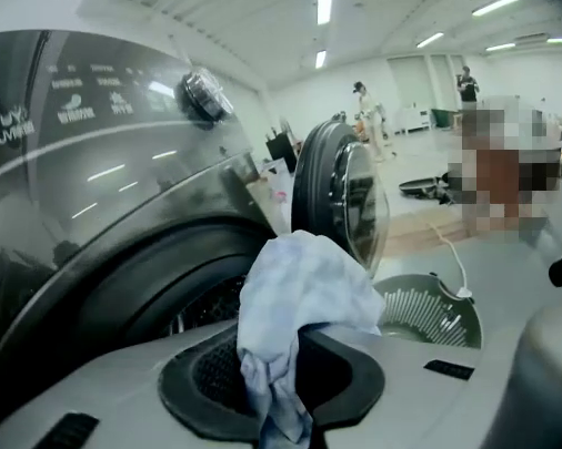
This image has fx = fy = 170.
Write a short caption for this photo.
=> A gripper holds a piece of fabric beside an open laundry machine.
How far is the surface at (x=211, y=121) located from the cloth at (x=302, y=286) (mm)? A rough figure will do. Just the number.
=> 179
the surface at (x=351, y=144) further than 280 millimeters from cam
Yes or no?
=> Yes.
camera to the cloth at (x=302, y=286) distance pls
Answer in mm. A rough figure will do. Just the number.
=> 98
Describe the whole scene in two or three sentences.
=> A gripper holds a pale blue and white cloth in front of a dark front-loading washing machine with its round door open. A slatted laundry basket sits nearby. Behind them is a bright white room with strip lights on the ceiling and two people standing in the background.
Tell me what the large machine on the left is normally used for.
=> It is normally used for washing clothes and other laundry.
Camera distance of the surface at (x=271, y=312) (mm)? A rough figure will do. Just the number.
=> 86
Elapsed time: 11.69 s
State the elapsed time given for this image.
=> The elapsed time is 11.69 s.
